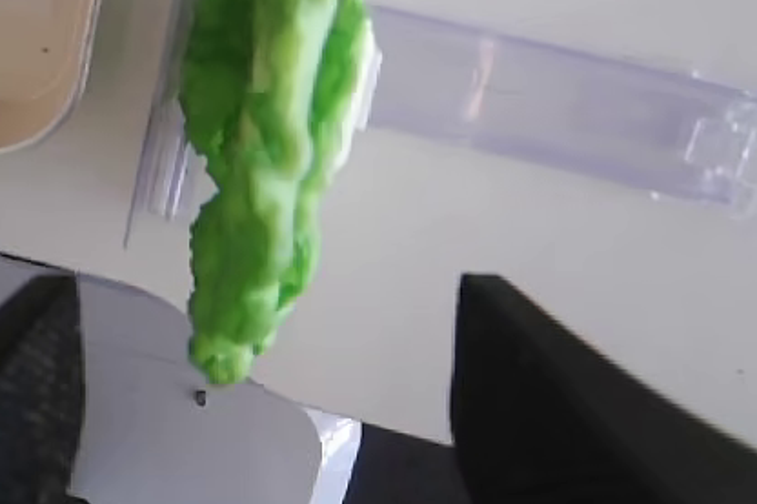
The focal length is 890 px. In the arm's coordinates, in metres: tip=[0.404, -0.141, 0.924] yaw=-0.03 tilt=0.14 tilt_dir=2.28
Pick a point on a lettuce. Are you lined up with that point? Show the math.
Lettuce: pixel (275, 137)
Spot straight below the gripper: (274, 287)
Offset right in the picture ≈ 0.000 m
Offset up in the picture ≈ 0.024 m
Picture right, in the arm's axes = (cos(yaw), sin(yaw)) = (cos(-0.03), sin(-0.03)) = (1.000, -0.030)
Picture up, in the arm's axes = (-sin(yaw), cos(yaw)) = (0.030, 1.000)
Move = offset right × picture right + offset up × picture up = 0.000 × (1.000, -0.030) + 0.024 × (0.030, 1.000) = (0.001, 0.024) m
New position = tip + move = (0.404, -0.141) + (0.001, 0.024) = (0.405, -0.117) m
Length of the move = √(0.001² + 0.024²) = 0.024 m
Lined up (within 0.02 m)? 0.024 ≥ 0.02, so no
